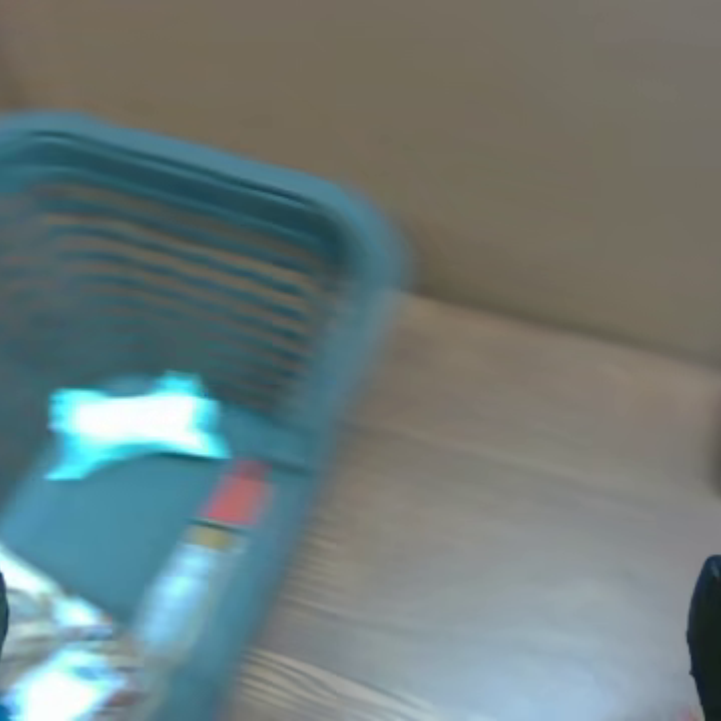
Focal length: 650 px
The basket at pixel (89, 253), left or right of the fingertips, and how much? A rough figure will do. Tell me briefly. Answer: 18cm left, roughly.
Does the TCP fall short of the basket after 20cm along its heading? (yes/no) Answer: Yes
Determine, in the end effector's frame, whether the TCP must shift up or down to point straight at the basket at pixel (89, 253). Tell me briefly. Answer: It's down.
